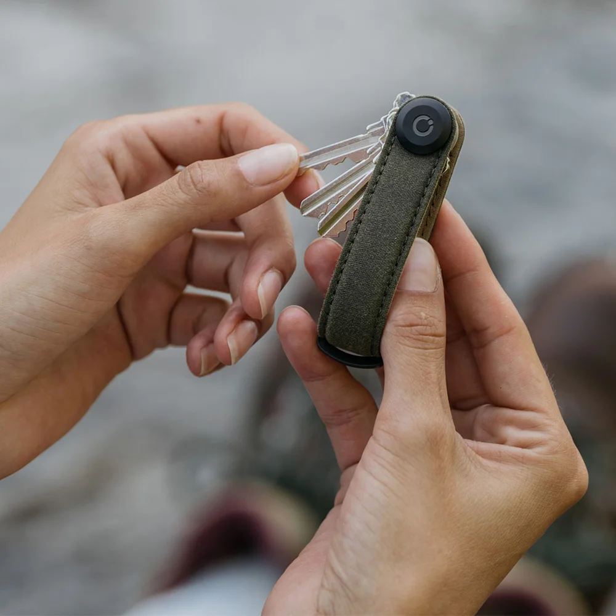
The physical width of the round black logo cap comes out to 19 millimetres.
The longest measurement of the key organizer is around 92 millimetres.
